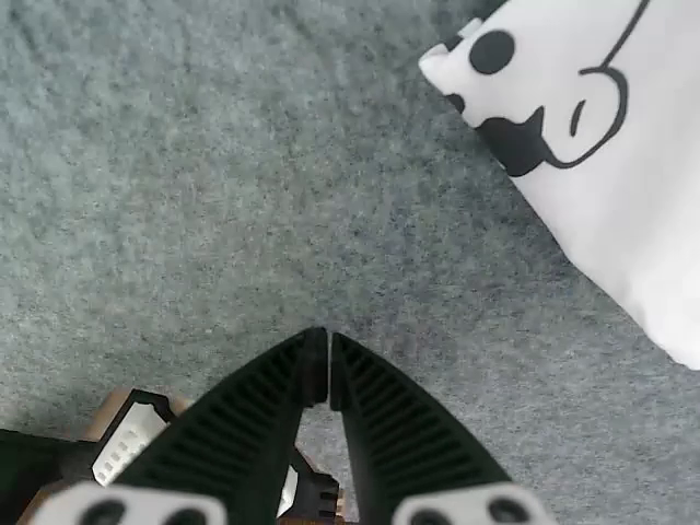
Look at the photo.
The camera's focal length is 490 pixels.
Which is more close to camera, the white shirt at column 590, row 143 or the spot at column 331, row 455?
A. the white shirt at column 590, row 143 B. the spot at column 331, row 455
A.
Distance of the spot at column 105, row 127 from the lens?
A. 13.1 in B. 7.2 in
B.
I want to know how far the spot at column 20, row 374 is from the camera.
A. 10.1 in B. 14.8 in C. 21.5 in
A.
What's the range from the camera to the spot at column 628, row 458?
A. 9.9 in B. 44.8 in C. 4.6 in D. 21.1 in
A.
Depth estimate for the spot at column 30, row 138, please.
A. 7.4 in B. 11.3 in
A.
